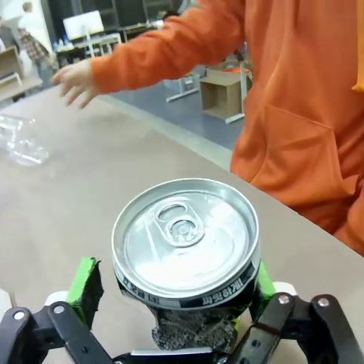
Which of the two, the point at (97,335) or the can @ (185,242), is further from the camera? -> The point at (97,335).
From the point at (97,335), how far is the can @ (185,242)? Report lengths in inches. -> Approx. 6.1 in.
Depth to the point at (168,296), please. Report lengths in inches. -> Approx. 3.3 in.
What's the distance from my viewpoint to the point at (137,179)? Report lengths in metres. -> Approx. 0.358 m.
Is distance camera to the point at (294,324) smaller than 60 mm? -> No.
